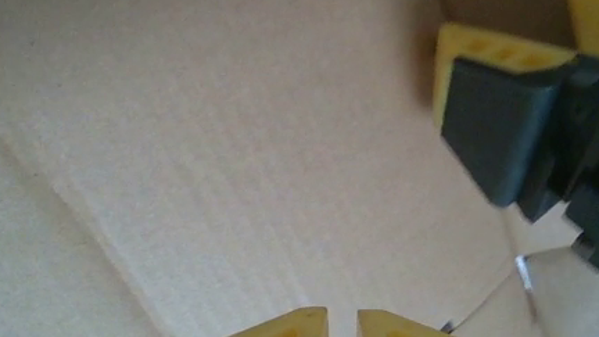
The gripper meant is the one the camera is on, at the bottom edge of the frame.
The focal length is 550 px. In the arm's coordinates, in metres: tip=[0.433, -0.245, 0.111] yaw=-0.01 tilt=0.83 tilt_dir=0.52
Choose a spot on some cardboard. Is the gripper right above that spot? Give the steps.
Cardboard: at (168, 142)
Where the gripper would land: (115, 229)
Error right in the image ≈ 0.017 m
Error up in the image ≈ 0.026 m
Image right, in the arm's axes = (cos(yaw), sin(yaw)) = (cos(-0.01), sin(-0.01)) = (1.000, -0.010)
Image up, in the arm's axes = (-sin(yaw), cos(yaw)) = (0.010, 1.000)
Move = error right × image right + error up × image up = 0.017 × (1.000, -0.010) + 0.026 × (0.010, 1.000) = (0.017, 0.026) m
New position = tip + move = (0.433, -0.245) + (0.017, 0.026) = (0.450, -0.219) m
Length of the move = √(0.017² + 0.026²) = 0.031 m
Lined up (within 0.02 m)? 0.031 ≥ 0.02, so no
